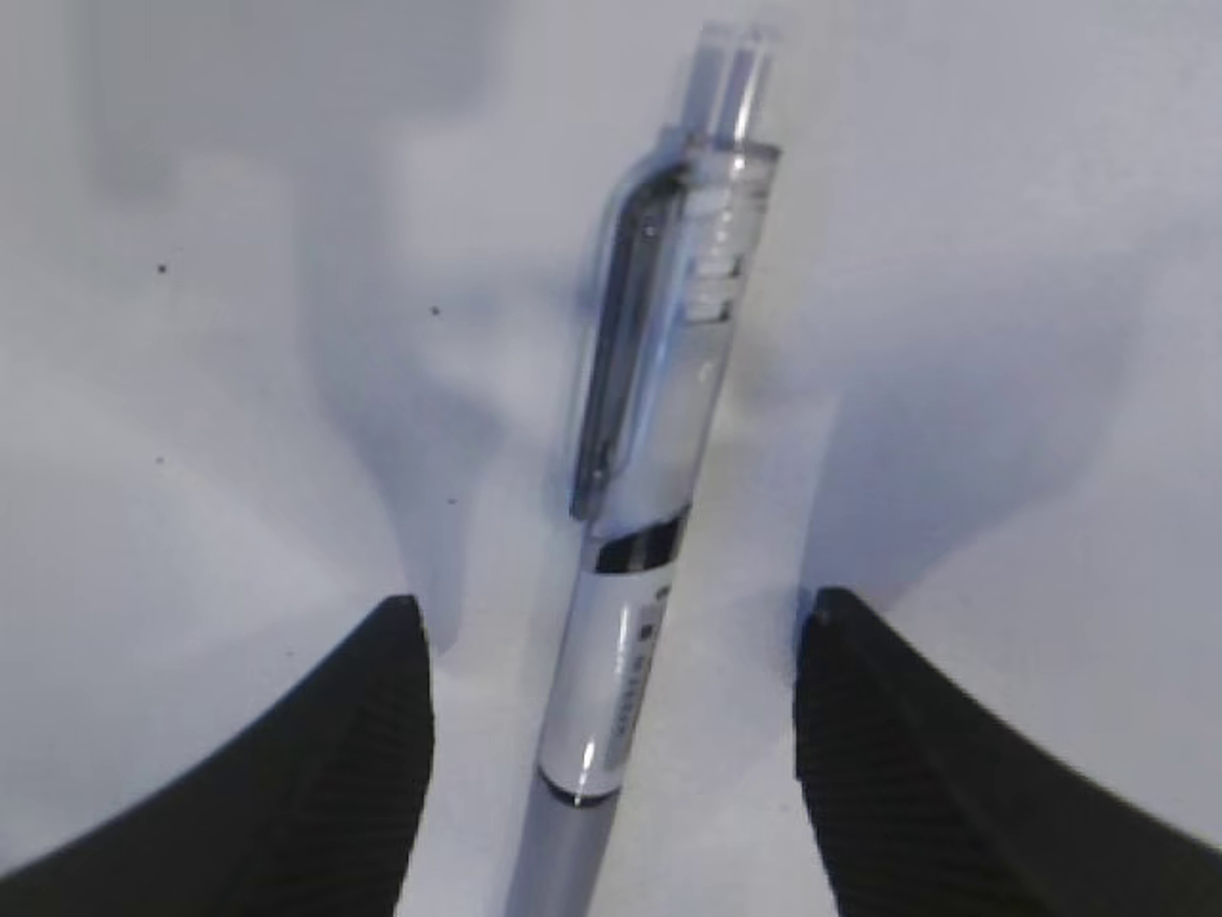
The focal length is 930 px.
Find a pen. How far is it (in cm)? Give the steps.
Position in the image: (684, 237)
Opposite edges: (578, 457), (693, 486)
Size in the image = √((693 − 578)² + (486 − 457)²) = 119 px
Physical size ≈ 1.4 cm
Distance from the camera = focal length × physical size / size in the image = 930 × 1.4 / 119 = 10.9 cm
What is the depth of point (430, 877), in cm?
14.4
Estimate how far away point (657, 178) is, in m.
0.102
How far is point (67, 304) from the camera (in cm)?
11.9
